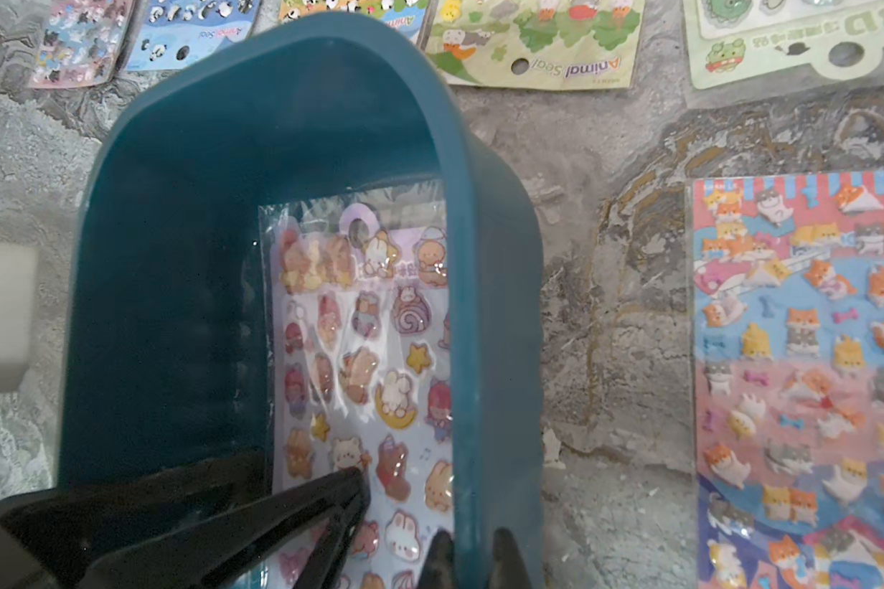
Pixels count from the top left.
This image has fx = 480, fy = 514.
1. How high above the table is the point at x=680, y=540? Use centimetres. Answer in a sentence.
The point at x=680, y=540 is 0 cm above the table.
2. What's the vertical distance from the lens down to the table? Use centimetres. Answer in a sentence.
The camera is 19 cm above the table.
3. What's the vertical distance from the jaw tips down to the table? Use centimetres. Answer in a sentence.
The tool tip's height over the table is 9 cm.
